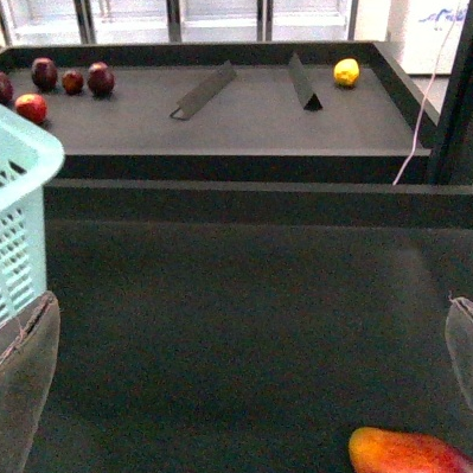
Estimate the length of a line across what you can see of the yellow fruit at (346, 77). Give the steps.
Real span ≈ 8.1 cm
Edge pixels: (346, 58), (346, 88)
Span in pixels = 88 − 58 = 30 px
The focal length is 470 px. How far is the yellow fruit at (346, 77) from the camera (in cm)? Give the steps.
Depth = focal length × real span ÷ span in pixels = 470 × 8.1 ÷ 30 = 126.9 cm
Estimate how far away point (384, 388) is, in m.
0.54
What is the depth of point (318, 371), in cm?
56.0
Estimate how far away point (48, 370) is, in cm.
9.3
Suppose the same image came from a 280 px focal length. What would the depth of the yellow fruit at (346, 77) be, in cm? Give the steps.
Depth = focal length × real span ÷ span in pixels = 280 × 8.1 ÷ 30 = 75.6 cm
